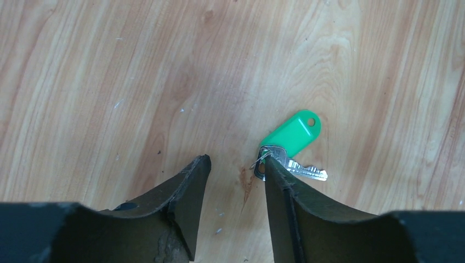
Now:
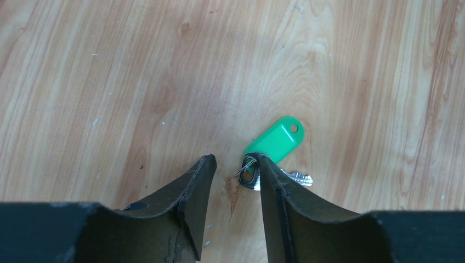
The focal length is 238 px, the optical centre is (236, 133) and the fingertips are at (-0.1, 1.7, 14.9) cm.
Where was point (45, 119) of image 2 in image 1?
[70, 100]
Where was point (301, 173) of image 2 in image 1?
[316, 167]
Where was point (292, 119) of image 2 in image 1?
[310, 112]
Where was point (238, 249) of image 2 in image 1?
[248, 238]
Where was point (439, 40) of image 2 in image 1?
out of view
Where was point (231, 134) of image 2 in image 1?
[249, 125]
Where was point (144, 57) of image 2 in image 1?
[166, 43]
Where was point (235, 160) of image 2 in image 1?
[251, 151]
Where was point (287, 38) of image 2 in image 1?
[310, 31]
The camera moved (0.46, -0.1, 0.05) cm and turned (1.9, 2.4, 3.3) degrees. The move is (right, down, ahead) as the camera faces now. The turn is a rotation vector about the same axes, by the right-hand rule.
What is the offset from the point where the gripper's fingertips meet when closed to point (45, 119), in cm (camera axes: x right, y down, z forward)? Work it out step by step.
Same point in image 1: (70, 100)
Lens distortion: small
Corrected for the turn = (70, 100) rotated by (-1.9, -2.4, -3.3) degrees = (54, 117)
Parallax in x = 54 − 45 = 9 px, too small to triangulate
Estimated depth ≈ 14.0 cm
Right of the camera ≈ -11.4 cm
Down from the camera ≈ -0.9 cm
From the fingertips = (right, down, depth) − fingertips = (-11.4, -0.9, 14.0) − (-0.1, 1.7, 14.9) = (-11.3, -2.6, -0.9) cm
Between the fingers? no
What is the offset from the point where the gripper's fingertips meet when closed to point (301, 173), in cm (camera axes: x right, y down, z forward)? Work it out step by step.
Same point in image 1: (316, 167)
Lens distortion: small
Corrected for the turn = (316, 167) rotated by (-1.9, -2.4, -3.3) degrees = (307, 170)
Parallax in x = 307 − 301 = 6 px, too small to triangulate
Estimated depth ≈ 16.3 cm
Right of the camera = (x − centre x) × depth / focal length = (301 − 236) × 16.3 / 238 = 4.5 cm
Down from the camera = (y − centre y) × depth / focal length = (173 − 133) × 16.3 / 238 = 2.7 cm
From the fingertips = (right, down, depth) − fingertips = (4.5, 2.7, 16.3) − (-0.1, 1.7, 14.9) = (4.6, 1.0, 1.4) cm
Between the fingers? maybe
